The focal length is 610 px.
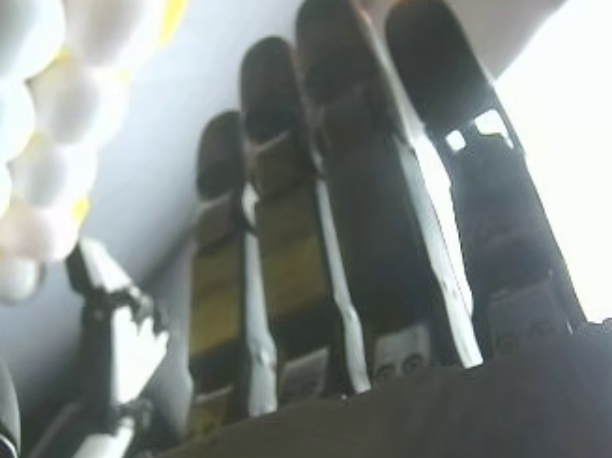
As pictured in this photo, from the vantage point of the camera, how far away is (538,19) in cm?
39.0

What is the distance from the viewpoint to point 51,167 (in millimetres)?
260

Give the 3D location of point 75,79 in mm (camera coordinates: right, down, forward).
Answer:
(-82, -53, 226)

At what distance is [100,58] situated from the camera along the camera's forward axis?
0.217 m

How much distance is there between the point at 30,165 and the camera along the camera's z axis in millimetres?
255

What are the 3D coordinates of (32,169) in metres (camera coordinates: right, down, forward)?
(-0.113, -0.024, 0.257)

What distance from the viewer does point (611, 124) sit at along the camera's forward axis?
1.267 feet

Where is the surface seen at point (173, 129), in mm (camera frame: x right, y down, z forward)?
(-87, -64, 412)

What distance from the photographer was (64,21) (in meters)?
0.192

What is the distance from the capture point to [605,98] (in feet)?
1.255

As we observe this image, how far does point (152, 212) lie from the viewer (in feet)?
1.611

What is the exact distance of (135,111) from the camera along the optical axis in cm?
36.9
